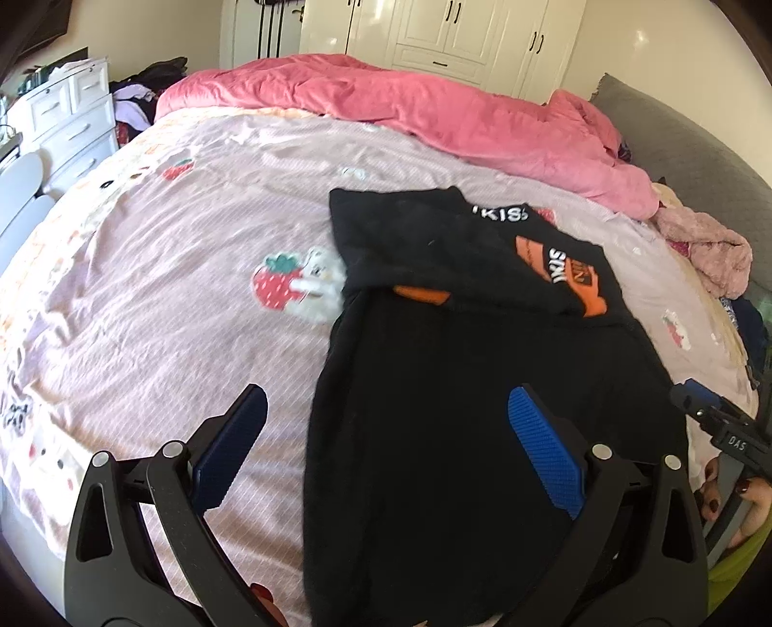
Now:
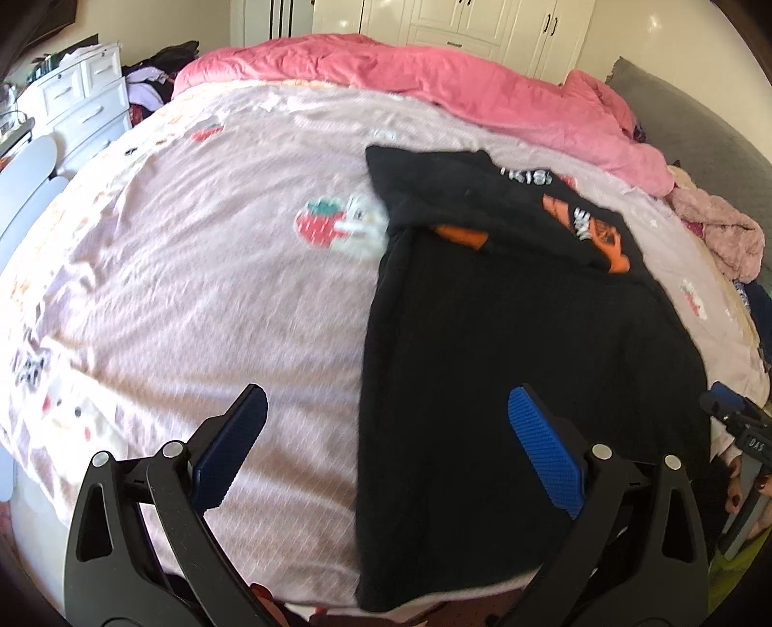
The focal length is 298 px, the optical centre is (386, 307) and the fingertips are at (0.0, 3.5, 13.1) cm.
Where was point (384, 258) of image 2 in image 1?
[336, 324]
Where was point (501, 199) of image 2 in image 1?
[469, 246]
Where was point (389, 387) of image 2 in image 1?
[331, 466]
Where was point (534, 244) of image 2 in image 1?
[501, 297]
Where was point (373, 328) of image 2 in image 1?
[317, 408]
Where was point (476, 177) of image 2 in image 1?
[444, 221]
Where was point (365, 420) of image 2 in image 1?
[308, 497]
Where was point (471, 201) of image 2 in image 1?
[434, 252]
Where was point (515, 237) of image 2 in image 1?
[479, 292]
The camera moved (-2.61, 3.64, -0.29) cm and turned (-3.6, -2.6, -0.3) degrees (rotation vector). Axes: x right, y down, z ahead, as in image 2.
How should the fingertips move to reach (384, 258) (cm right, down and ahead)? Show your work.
In image 1: (336, 324)
Lens distortion: small
Without the rotation = (336, 324) rotated by (3.6, 2.6, 0.3) degrees = (350, 305)
Disparity in y = 305 - 258 = 47 px
Pixels from centre = 305 - 307 = -2 px
Depth = (focal length × move down - pixels from centre × move ahead) / disparity = (298 × 3.64 - (-2) × (-0.29)) / 47 = (1084.72 - 0.58) / 47 = 1084.14 / 47 = 23.1 cm
Right of the camera = (x - centre x) × depth / focal length = (384 - 386) × 23.1 / 298 = -0.2 cm
Down from the camera = (y - centre y) × depth / focal length = (258 - 307) × 23.1 / 298 = -3.8 cm
Offset = (right, down, depth) - fingertips = (-0.2, -3.8, 23.1) - (0.0, 3.5, 13.1) = (-0.2, -7.3, 10.0) cm
Between the fingers? no
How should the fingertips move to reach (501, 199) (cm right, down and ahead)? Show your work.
In image 1: (469, 246)
Lens distortion: too large to triangulate
Depth by eye ≈ 28.5 cm
Right of the camera ≈ 12.3 cm
Down from the camera ≈ -11.5 cm
Offset = (right, down, depth) - fingertips = (12.3, -11.5, 28.5) - (0.0, 3.5, 13.1) = (12.3, -15.0, 15.4) cm
Between the fingers? no
